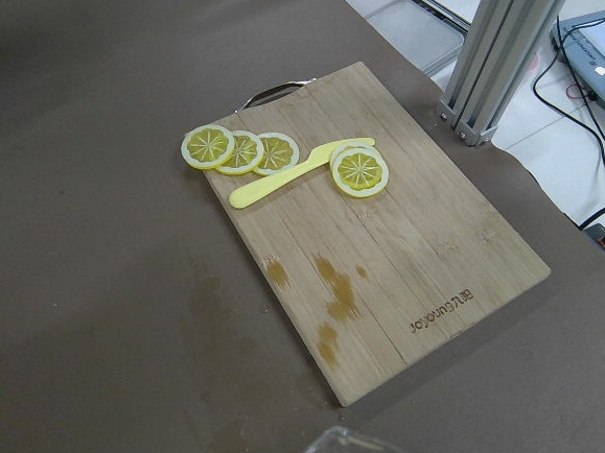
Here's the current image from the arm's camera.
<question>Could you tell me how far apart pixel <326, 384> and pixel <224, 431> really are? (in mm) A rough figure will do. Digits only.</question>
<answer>93</answer>
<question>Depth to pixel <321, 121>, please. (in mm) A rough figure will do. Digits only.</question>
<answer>544</answer>
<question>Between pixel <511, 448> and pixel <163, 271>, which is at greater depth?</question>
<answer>pixel <163, 271></answer>
